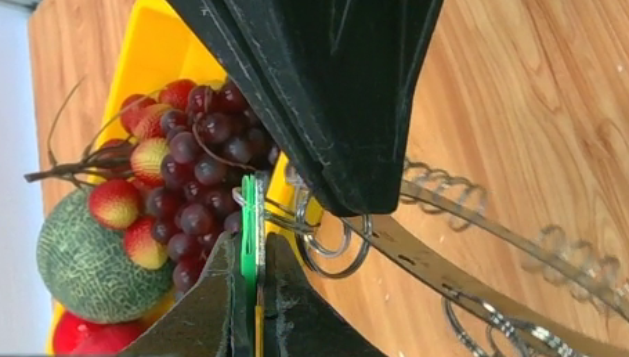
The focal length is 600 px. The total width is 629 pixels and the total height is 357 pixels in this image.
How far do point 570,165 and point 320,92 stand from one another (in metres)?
0.236

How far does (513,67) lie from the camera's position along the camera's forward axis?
1.117 ft

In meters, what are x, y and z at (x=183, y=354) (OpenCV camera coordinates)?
(-0.017, 0.023, 0.076)

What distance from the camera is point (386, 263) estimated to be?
0.386m

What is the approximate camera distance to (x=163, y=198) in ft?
1.283

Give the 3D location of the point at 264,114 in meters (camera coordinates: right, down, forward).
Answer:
(-0.011, -0.014, 0.129)

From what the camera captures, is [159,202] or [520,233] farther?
[159,202]

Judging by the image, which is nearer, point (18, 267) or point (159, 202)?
point (159, 202)

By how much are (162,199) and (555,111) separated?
0.241 meters

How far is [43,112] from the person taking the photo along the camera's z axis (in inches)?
30.95

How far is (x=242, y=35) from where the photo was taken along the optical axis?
11.9 cm

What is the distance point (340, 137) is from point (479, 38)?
0.853 ft

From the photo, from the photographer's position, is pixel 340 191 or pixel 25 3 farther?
pixel 25 3

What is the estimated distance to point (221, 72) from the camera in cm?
51.3

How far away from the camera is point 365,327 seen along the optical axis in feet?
1.290

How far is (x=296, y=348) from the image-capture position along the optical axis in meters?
0.082

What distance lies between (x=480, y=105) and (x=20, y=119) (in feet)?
2.233
